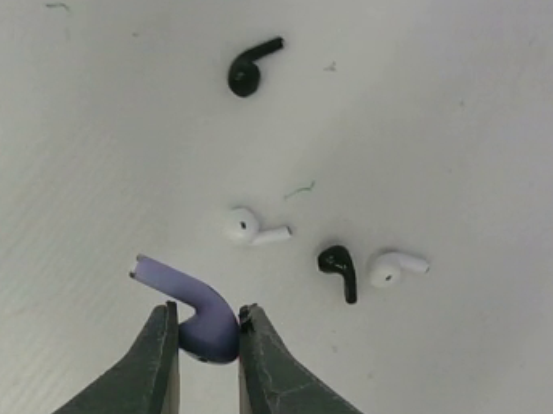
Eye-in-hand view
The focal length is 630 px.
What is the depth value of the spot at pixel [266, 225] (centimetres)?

30.2cm

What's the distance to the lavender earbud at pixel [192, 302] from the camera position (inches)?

5.5in

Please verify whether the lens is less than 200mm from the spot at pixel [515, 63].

Nope

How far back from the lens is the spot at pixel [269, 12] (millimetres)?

290mm

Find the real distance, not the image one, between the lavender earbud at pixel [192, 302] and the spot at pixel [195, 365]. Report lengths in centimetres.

17.0cm

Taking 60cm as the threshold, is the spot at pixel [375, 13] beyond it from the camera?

Nope

